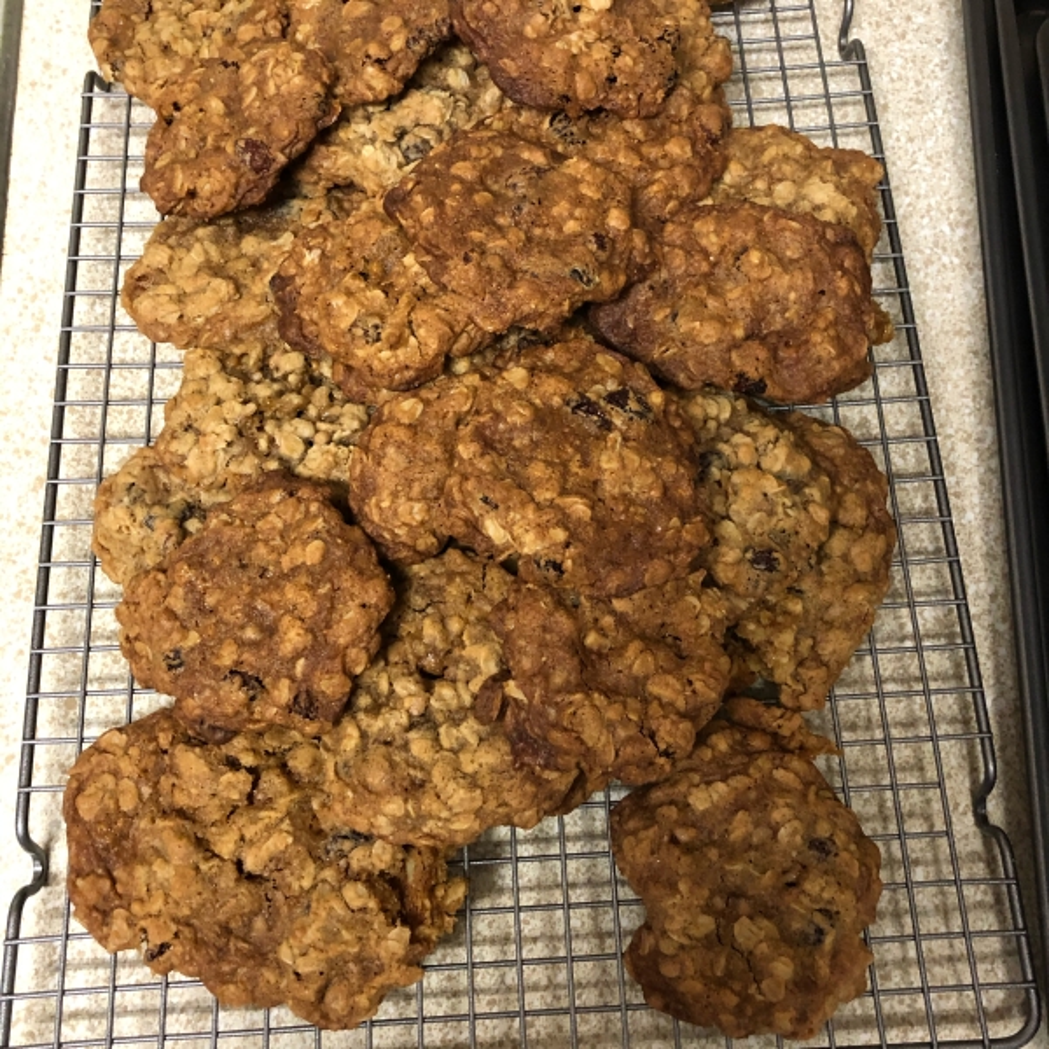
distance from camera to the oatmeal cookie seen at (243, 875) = 39 centimetres
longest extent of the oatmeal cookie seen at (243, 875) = 10 centimetres
